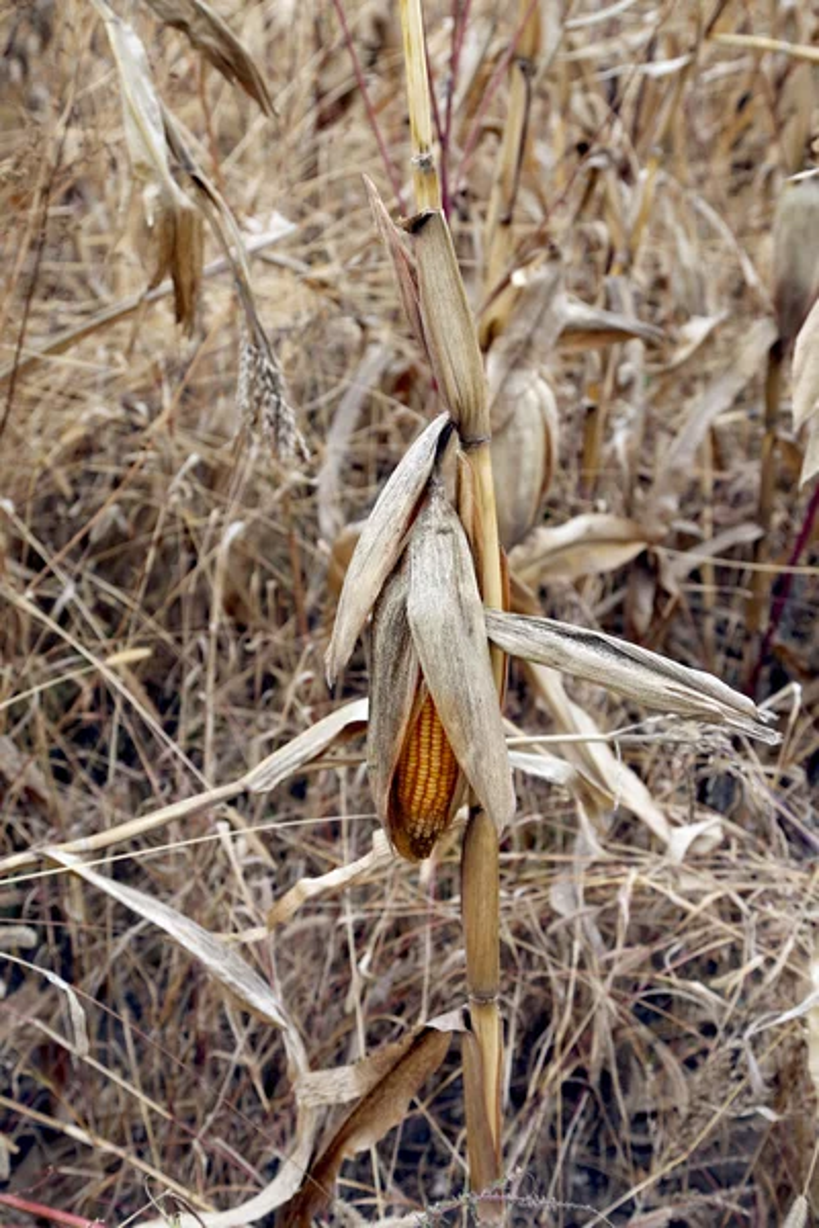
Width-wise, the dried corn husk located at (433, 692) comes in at 0.06 meters.
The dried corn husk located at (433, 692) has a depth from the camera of 0.98 meters.
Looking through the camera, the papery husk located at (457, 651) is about 0.98 meters away.
